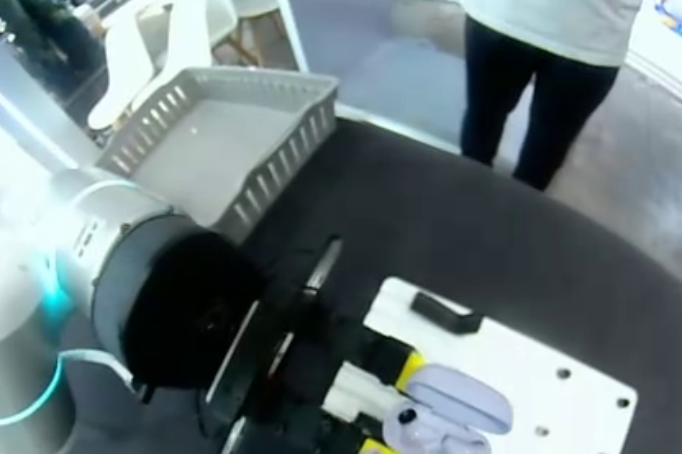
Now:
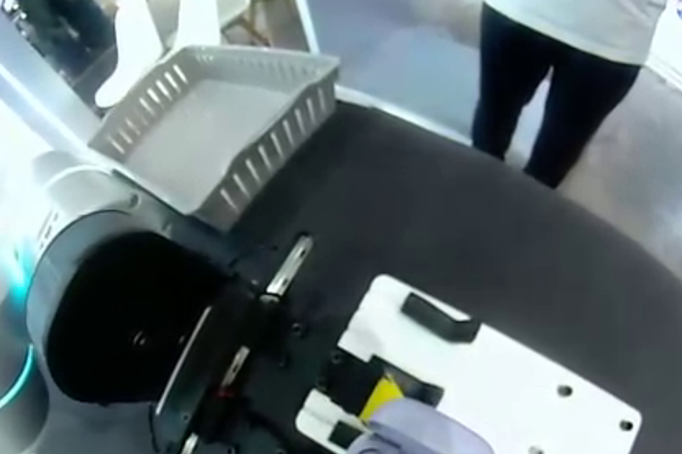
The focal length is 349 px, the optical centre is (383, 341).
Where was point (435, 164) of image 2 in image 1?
[431, 174]
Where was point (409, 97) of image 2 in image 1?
[397, 110]
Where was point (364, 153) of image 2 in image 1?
[366, 166]
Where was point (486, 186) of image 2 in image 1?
[479, 191]
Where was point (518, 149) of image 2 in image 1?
[506, 156]
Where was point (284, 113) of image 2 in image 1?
[291, 132]
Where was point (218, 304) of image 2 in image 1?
[264, 298]
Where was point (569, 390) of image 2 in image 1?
[568, 373]
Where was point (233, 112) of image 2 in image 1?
[237, 131]
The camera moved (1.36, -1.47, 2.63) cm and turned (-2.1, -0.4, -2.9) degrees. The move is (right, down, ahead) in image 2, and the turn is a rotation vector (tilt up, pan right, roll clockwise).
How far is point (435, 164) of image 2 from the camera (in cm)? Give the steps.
Same point in image 1: (431, 174)
Lens distortion: too large to triangulate
Depth by eye: about 33.0 cm
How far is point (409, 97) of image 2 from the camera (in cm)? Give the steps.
Same point in image 1: (397, 110)
Lens distortion: too large to triangulate
Depth by eye: about 119.1 cm
